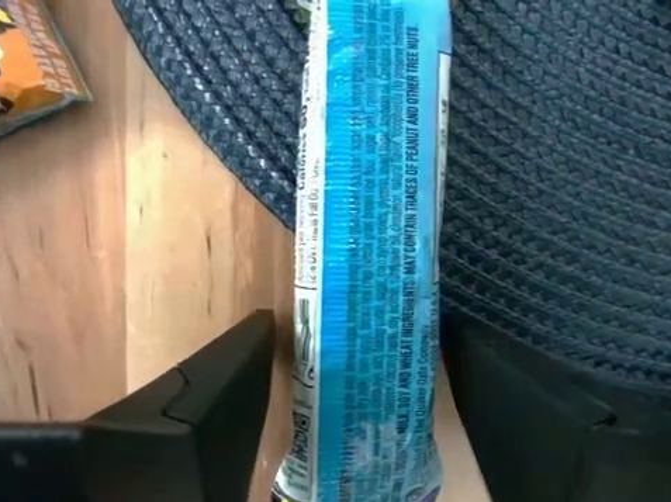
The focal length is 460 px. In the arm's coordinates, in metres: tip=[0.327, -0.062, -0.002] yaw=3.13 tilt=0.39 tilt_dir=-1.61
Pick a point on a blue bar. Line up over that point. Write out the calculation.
Blue bar: pixel (366, 253)
Where the gripper would land: (368, 337)
Error right in the picture ≈ -0.002 m
Error up in the picture ≈ 0.019 m
Picture right, in the arm's axes = (cos(yaw), sin(yaw)) = (cos(3.13), sin(3.13)) = (-1.000, 0.012)
Picture up, in the arm's axes = (-sin(yaw), cos(yaw)) = (-0.012, -1.000)
Move = error right · picture right + error up · picture up = -0.002 · (-1.000, 0.012) + 0.019 · (-0.012, -1.000) = (0.002, -0.019) m
New position = tip + move = (0.327, -0.062) + (0.002, -0.019) = (0.329, -0.081) m
Length of the move = √(0.002² + (-0.019)²) = 0.019 m
Lined up before the move (within 0.02 m)? 0.019 < 0.02, so yes
